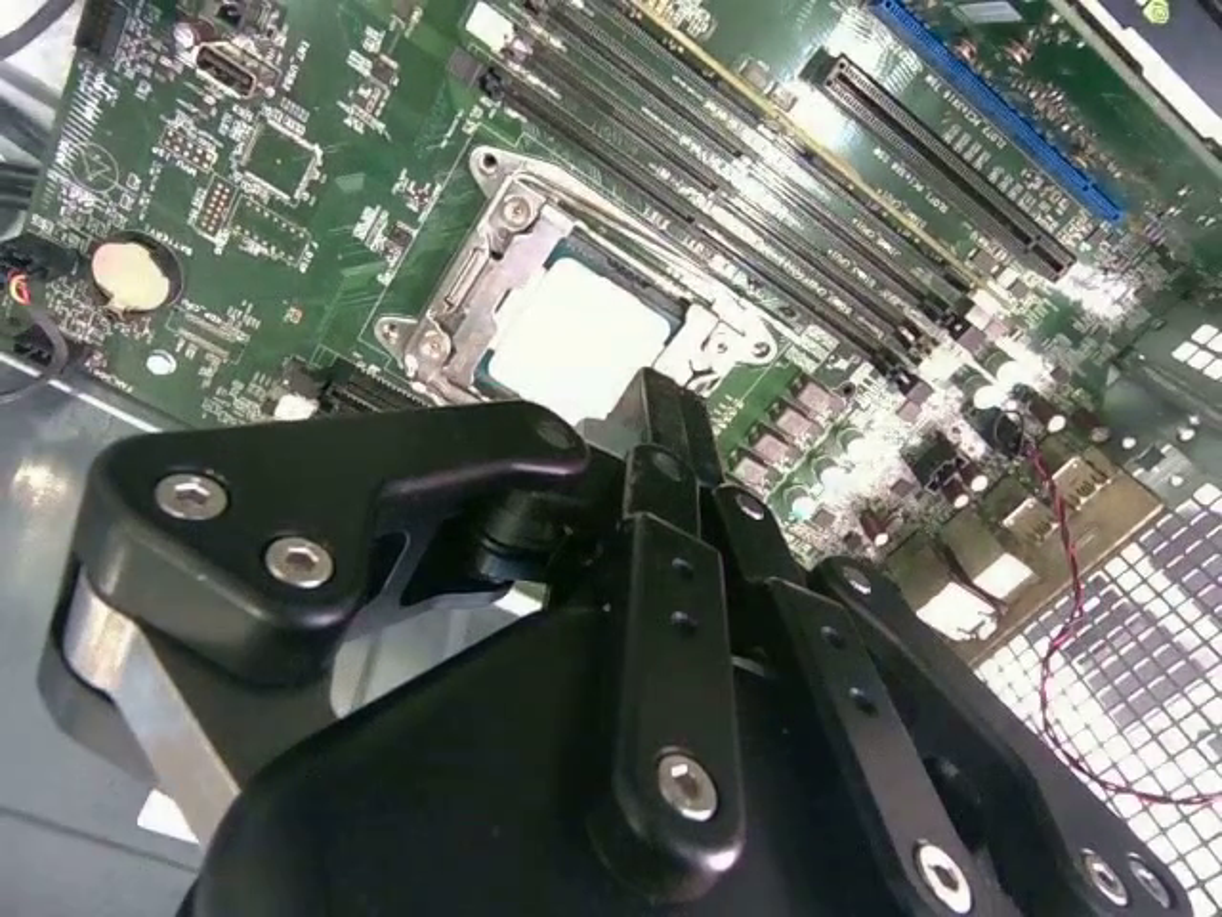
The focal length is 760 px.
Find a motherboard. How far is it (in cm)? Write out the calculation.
Location: (888, 224)
Edges: (75, 60), (1122, 349)
Size in the image = sqrt((1122 - 75)**2 + (349 - 60)**2) = 1086 px
Real size ~ 30.5 cm
Distance = focal length * real size / size in the image = 760 * 30.5 / 1086 = 21.3 cm
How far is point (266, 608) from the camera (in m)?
0.065
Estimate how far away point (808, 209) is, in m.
0.208
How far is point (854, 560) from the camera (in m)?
0.124
